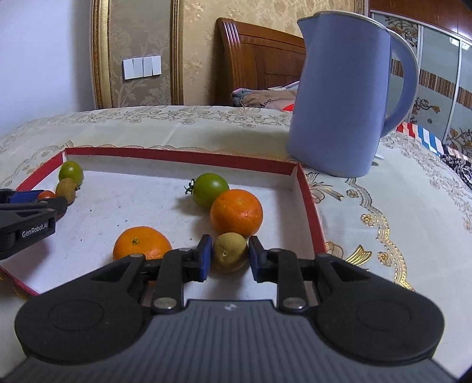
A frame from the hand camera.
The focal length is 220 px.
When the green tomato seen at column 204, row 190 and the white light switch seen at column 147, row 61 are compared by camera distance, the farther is the white light switch.
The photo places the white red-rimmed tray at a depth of 23.0 cm.
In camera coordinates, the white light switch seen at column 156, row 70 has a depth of 82.8 cm.
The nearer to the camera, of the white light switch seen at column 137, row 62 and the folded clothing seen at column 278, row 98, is the white light switch.
